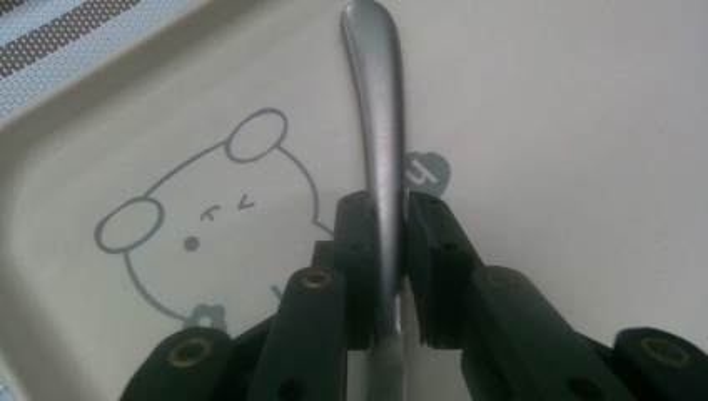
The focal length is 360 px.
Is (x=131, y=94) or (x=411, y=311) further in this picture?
(x=131, y=94)

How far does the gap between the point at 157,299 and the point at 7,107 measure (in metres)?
0.080

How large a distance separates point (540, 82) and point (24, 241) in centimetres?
17.2

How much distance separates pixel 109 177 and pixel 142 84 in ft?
0.102

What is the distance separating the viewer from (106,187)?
0.110 meters

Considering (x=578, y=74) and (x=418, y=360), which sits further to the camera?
(x=578, y=74)

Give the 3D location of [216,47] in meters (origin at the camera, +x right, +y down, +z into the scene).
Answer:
(-0.046, -0.051, 0.119)

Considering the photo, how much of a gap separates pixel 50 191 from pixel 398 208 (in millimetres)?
104

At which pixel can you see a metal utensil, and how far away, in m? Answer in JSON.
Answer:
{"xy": [379, 151], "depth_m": 0.100}

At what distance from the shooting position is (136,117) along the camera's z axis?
0.114 m

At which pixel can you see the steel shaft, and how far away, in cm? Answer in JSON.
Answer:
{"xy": [384, 243], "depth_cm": 9.1}

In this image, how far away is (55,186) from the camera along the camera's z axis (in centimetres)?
10.9

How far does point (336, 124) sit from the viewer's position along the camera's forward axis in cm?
11.8

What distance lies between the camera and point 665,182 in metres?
0.123

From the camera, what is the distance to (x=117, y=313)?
0.343 feet

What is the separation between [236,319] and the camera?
106mm

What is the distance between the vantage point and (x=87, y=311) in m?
0.104

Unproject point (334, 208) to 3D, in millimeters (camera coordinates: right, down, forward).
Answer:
(-6, 2, 114)

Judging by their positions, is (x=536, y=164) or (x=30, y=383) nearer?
(x=30, y=383)
